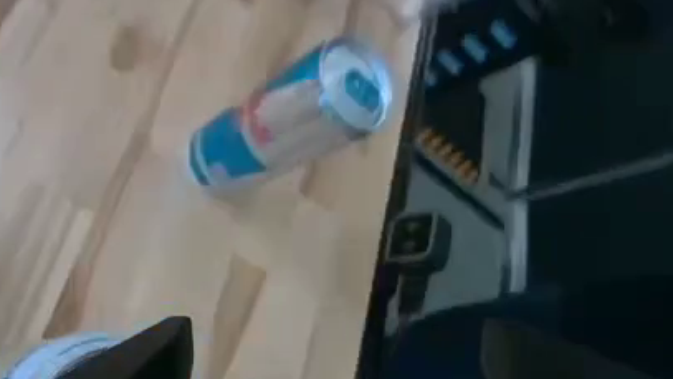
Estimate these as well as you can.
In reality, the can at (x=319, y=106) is 4.6 centimetres wide.
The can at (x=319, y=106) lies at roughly 26.7 centimetres from the camera.
